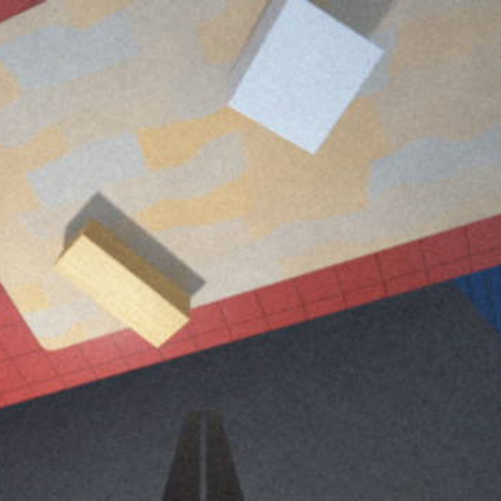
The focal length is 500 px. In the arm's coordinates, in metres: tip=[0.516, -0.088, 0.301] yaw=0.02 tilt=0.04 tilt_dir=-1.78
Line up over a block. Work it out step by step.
Block: at (124, 283)
Spot straight below the gripper: (208, 94)
Error right in the picture: about -0.078 m
Error up in the picture: about -0.168 m
Picture right, in the arm's axes = (cos(yaw), sin(yaw)) = (cos(0.02), sin(0.02)) = (1.000, 0.020)
Picture up, in the arm's axes = (-sin(yaw), cos(yaw)) = (-0.020, 1.000)
Move = error right * picture right + error up * picture up = -0.078 * (1.000, 0.020) + (-0.168) * (-0.020, 1.000) = (-0.075, -0.170) m
Target = tip + move = (0.516, -0.088) + (-0.075, -0.170) = (0.441, -0.258) m
Distance to move = sqrt((-0.075)^2 + (-0.170)^2) = 0.186 m
Lined up before moving (within 0.02 m)? 0.186 >= 0.02, so no
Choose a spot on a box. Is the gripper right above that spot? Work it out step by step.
Box: at (299, 71)
Spot straight below the gripper: (208, 94)
Error right in the picture: about 0.063 m
Error up in the picture: about 0.029 m
Picture right, in the arm's axes = (cos(yaw), sin(yaw)) = (cos(0.02), sin(0.02)) = (1.000, 0.020)
Picture up, in the arm's axes = (-sin(yaw), cos(yaw)) = (-0.020, 1.000)
Move = error right * picture right + error up * picture up = 0.063 * (1.000, 0.020) + 0.029 * (-0.020, 1.000) = (0.062, 0.030) m
Target = tip + move = (0.516, -0.088) + (0.062, 0.030) = (0.578, -0.058) m
Distance to move = sqrt(0.062^2 + 0.030^2) = 0.069 m
Lined up (within 0.02 m)? 0.069 >= 0.02, so no
